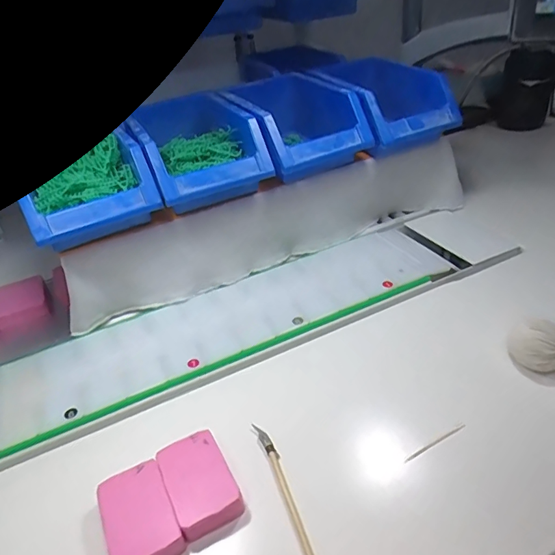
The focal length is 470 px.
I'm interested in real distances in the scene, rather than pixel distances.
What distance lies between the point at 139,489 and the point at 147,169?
29.5 cm

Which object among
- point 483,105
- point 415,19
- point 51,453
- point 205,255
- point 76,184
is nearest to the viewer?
point 51,453

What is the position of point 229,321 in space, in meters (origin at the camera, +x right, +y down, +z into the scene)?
(-0.051, 0.046, 0.492)

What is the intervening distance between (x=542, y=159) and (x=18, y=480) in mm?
888

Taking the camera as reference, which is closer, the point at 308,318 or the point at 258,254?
the point at 308,318

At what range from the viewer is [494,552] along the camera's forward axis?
68.3 centimetres

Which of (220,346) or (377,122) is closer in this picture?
(220,346)

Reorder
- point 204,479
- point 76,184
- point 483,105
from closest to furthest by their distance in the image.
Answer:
point 204,479, point 76,184, point 483,105

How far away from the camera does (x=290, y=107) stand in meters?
0.656

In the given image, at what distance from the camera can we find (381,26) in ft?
2.804

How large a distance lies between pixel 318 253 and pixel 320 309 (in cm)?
11.4

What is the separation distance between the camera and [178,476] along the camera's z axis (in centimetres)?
34.5

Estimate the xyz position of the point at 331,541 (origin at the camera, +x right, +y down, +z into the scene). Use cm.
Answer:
(8.4, 40.7, 72.4)

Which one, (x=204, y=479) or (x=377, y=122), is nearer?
(x=204, y=479)

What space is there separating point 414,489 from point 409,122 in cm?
53.6

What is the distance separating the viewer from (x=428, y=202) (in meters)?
0.666

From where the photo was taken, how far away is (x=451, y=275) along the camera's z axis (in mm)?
543

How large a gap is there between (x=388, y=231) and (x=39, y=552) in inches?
19.94

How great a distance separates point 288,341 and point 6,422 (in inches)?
10.30

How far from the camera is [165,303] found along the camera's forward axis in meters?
0.534

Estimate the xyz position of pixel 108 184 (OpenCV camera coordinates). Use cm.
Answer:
(-16.9, -9.3, 47.1)

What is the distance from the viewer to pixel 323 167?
22.16 inches

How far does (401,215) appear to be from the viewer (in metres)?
0.676
